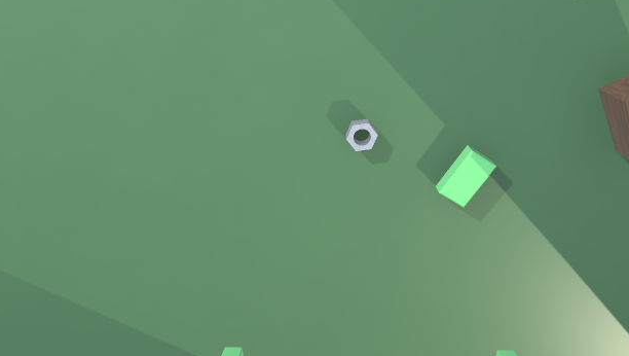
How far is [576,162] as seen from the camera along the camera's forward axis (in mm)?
390

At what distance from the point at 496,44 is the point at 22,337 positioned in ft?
1.455

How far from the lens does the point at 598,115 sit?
1.233ft

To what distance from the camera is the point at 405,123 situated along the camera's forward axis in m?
0.378

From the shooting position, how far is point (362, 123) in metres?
0.367

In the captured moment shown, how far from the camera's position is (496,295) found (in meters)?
0.437

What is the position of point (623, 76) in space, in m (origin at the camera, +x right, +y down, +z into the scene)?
(0.215, -0.071, 0.365)

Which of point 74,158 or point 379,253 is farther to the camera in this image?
point 379,253

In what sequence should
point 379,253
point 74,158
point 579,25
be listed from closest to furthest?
point 579,25, point 74,158, point 379,253

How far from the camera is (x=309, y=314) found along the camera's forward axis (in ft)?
1.454

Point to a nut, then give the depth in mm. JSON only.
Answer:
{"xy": [366, 142], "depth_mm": 376}

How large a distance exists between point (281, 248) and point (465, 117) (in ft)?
0.562

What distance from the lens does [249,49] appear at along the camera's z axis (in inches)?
14.08

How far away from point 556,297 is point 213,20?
0.350 meters

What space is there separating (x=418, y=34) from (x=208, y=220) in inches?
8.07

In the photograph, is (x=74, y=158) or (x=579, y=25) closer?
(x=579, y=25)

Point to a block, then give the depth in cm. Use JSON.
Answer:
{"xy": [466, 176], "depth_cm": 37.9}

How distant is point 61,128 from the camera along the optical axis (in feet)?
1.242

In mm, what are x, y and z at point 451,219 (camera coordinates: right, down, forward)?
(107, 32, 408)
